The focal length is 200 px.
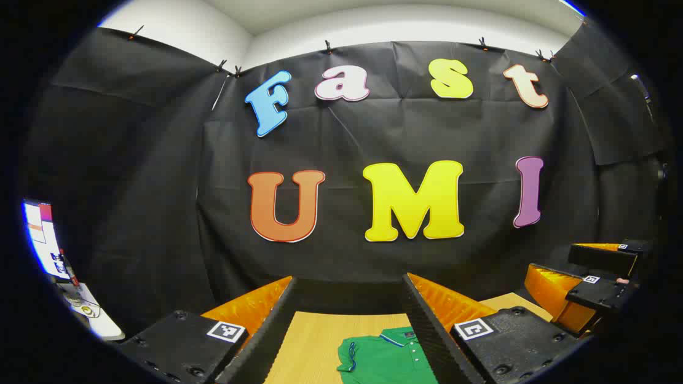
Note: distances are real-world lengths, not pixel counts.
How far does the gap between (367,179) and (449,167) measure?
0.278 m

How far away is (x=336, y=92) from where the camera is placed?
609 mm

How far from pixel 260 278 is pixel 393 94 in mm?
871

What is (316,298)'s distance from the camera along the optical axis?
0.578 m

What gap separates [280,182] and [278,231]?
7.07 inches

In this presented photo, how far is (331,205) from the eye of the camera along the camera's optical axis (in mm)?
593

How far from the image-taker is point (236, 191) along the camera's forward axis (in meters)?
0.619

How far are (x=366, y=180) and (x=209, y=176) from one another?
57.9cm

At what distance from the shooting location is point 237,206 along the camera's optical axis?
61.5 centimetres

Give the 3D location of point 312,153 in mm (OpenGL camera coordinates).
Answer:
(-93, 140, -610)

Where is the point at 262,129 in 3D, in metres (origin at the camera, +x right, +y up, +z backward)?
(-0.282, 0.250, -0.630)

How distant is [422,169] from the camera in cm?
58.2

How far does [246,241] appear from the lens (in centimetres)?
60.5

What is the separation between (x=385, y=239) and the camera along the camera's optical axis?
0.574 m

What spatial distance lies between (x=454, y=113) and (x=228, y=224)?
0.933m

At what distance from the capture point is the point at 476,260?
53.7cm

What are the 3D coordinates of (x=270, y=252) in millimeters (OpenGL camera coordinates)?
(-239, -229, -597)

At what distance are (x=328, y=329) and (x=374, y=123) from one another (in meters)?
0.763
